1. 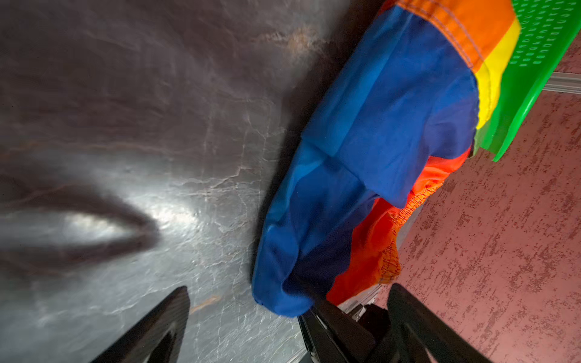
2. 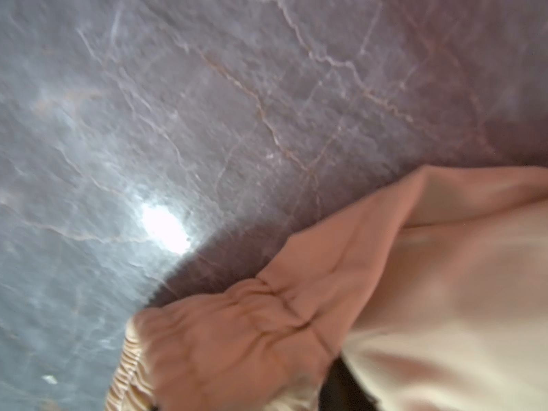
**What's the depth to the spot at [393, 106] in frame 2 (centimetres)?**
7.5 cm.

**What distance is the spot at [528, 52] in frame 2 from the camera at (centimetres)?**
7.1 cm.

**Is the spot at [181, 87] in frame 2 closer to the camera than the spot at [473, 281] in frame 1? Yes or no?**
Yes.

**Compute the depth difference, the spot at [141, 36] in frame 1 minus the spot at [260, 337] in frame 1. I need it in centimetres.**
-16.5 cm.

